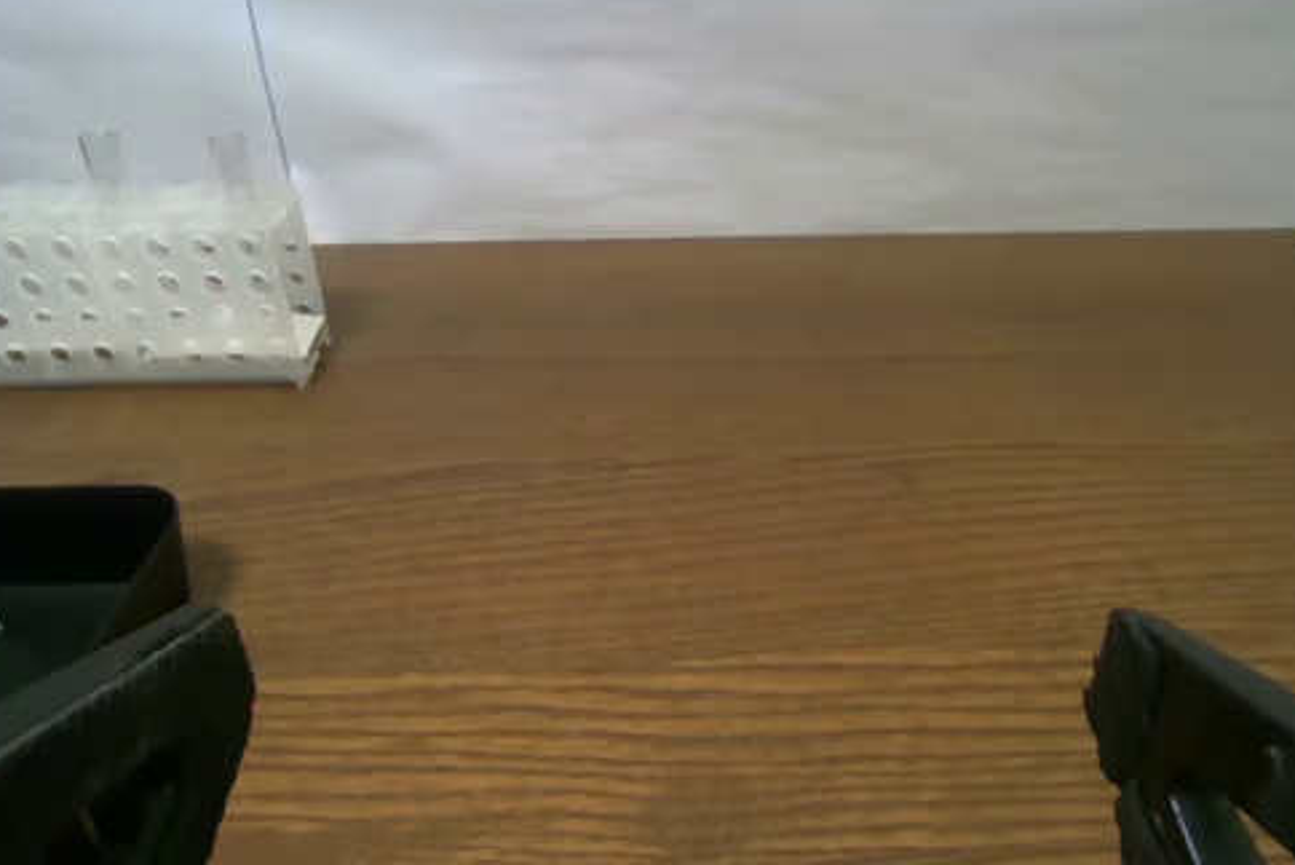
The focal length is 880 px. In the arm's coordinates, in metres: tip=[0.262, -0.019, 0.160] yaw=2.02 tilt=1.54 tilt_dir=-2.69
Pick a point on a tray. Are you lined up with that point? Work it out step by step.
Tray: pixel (1, 531)
Where the gripper would land if lowered straight down: below the picture
Gap right in the picture ≈ -0.252 m
Gap up in the picture ≈ 0.180 m
Picture right, in the arm's axes = (cos(yaw), sin(yaw)) = (cos(2.02), sin(2.02)) = (-0.434, 0.901)
Picture up, in the arm's axes = (-sin(yaw), cos(yaw)) = (-0.901, -0.434)
Move = gap right × picture right + gap up × picture up = -0.252 × (-0.434, 0.901) + 0.180 × (-0.901, -0.434) = (-0.053, -0.305) m
Target = tip + move = (0.262, -0.019) + (-0.053, -0.305) = (0.209, -0.324) m
Distance to move = √((-0.053)² + (-0.305)²) = 0.310 m
Lined up (within 0.02 m)? 0.310 ≥ 0.02, so no
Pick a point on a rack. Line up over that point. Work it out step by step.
Rack: pixel (113, 298)
Where the gripper would land if lowered straight down: below the picture
Gap right in the picture ≈ -0.282 m
Gap up in the picture ≈ 0.325 m
Picture right, in the arm's axes = (cos(yaw), sin(yaw)) = (cos(2.02), sin(2.02)) = (-0.434, 0.901)
Picture up, in the arm's axes = (-sin(yaw), cos(yaw)) = (-0.901, -0.434)
Move = gap right × picture right + gap up × picture up = -0.282 × (-0.434, 0.901) + 0.325 × (-0.901, -0.434) = (-0.170, -0.395) m
Target = tip + move = (0.262, -0.019) + (-0.170, -0.395) = (0.092, -0.414) m
Distance to move = √((-0.170)² + (-0.395)²) = 0.430 m
Lined up before the move (within 0.02 m)? 0.430 ≥ 0.02, so no
